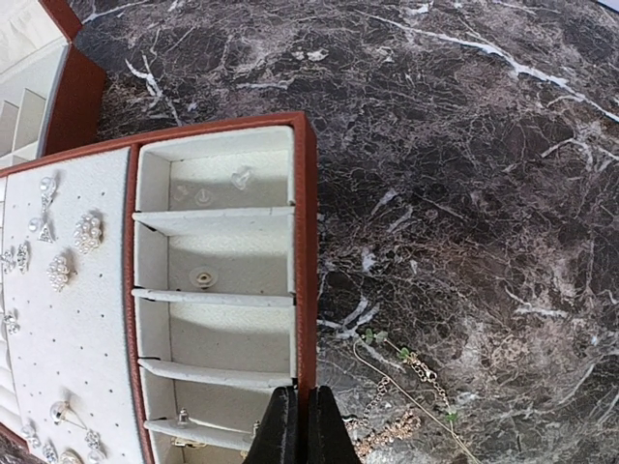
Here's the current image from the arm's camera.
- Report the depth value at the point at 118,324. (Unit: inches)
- approx. 3.8 inches
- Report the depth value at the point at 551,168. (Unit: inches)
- approx. 7.8 inches
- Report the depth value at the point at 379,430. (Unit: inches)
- approx. 7.7 inches
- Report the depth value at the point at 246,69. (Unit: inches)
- approx. 9.7 inches
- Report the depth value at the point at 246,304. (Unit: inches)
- approx. 3.5 inches
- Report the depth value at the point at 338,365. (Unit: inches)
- approx. 8.1 inches
